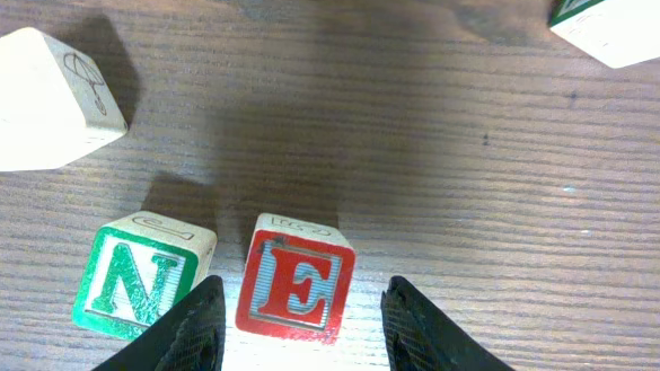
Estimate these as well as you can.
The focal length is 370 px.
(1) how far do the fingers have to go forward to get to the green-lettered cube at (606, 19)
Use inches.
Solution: The green-lettered cube at (606, 19) is 2.2 in ahead.
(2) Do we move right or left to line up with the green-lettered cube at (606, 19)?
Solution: Going by the photo, right.
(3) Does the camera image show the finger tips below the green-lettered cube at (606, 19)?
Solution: Yes.
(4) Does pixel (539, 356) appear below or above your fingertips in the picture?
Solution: In the picture, pixel (539, 356) is below the fingertips.
